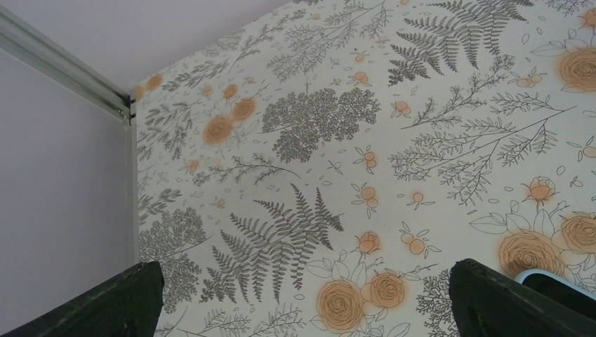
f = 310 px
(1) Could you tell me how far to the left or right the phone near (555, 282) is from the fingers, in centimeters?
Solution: Estimate: 16.8 cm to the right.
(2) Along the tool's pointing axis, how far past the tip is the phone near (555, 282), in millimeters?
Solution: About 80 mm along the axis.
